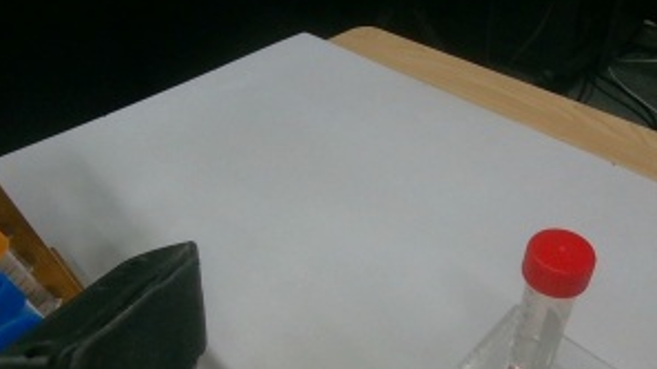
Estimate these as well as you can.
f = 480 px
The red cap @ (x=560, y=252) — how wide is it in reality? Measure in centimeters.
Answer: 2.0cm
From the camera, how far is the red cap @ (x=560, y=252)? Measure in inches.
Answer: 5.7in
